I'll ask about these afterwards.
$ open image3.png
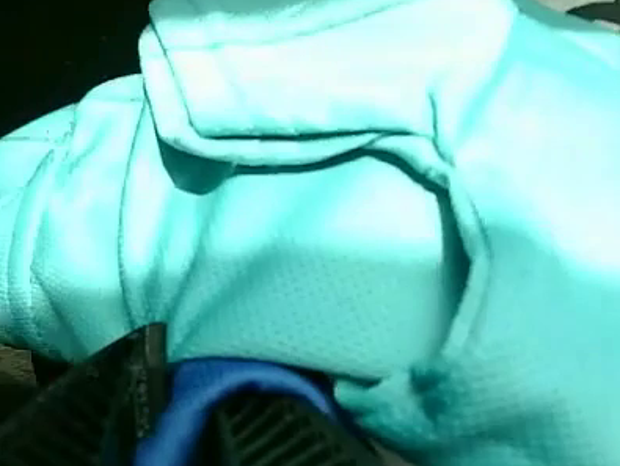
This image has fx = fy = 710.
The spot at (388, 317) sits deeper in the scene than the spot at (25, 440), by 28 millimeters.
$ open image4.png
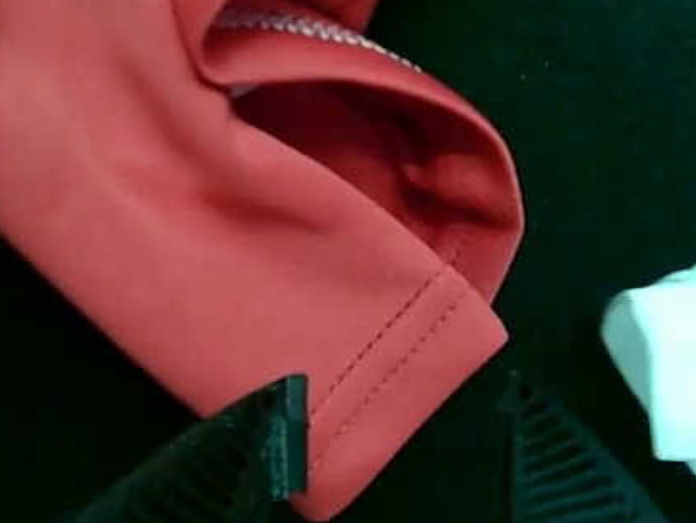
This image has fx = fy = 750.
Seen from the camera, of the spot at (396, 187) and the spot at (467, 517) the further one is the spot at (467, 517).
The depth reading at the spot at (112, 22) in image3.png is 246 millimeters.
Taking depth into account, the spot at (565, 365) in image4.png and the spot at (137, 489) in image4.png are 120 millimeters apart.
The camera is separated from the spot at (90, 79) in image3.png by 243 millimeters.
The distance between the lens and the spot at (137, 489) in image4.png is 97 millimeters.
